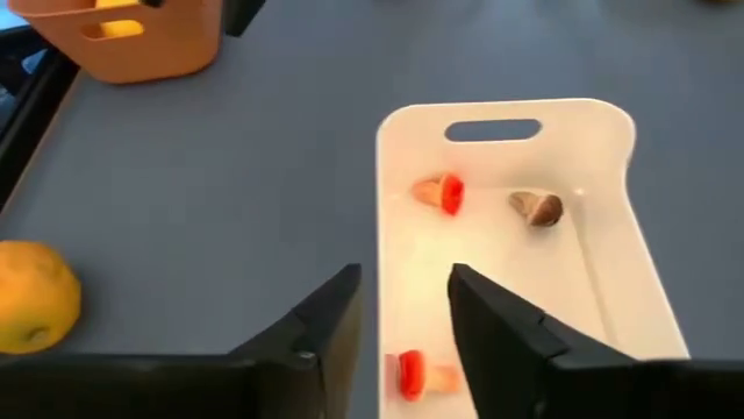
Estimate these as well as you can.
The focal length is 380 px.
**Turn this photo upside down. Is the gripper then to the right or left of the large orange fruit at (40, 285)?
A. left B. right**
A

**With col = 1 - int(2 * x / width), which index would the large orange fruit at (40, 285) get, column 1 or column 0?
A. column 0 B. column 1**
B

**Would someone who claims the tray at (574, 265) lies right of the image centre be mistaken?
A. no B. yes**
A

